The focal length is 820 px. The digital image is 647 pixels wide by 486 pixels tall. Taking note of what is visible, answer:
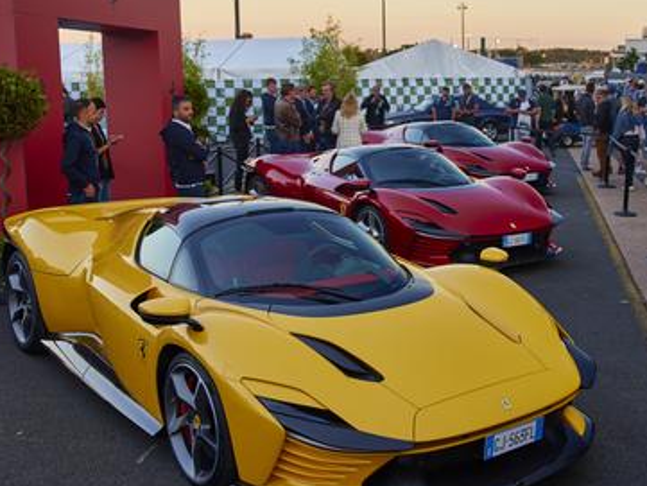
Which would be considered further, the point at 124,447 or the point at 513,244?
the point at 513,244

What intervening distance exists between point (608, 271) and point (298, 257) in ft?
14.7

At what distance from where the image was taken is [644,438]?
4218 mm

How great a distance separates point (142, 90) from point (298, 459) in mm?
8980

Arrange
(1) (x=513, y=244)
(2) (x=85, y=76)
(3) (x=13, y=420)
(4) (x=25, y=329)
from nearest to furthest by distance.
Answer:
(3) (x=13, y=420) < (4) (x=25, y=329) < (1) (x=513, y=244) < (2) (x=85, y=76)

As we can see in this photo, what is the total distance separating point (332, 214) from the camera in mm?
4945

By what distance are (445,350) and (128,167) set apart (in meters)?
8.82

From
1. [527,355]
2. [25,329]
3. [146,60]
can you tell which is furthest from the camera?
[146,60]

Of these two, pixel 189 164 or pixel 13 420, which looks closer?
pixel 13 420

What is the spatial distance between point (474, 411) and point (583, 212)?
871cm

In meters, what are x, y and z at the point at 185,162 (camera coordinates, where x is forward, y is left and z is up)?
(9.11, 1.49, 0.88)

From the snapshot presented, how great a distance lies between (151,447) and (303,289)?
3.83ft

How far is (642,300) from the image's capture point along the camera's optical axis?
269 inches

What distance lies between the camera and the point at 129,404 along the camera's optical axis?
4508 millimetres

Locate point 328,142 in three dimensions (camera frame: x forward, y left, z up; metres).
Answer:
(16.58, -0.12, 2.03)

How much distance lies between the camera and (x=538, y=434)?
138 inches

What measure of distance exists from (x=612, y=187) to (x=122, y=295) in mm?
11144

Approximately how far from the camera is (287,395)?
3.41 m

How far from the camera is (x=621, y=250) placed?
8798mm

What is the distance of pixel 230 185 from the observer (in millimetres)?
14524

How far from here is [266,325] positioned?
3.83 meters

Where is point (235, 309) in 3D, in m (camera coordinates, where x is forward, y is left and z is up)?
(4.02, 0.42, -0.32)

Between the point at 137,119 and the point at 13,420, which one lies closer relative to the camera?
the point at 13,420
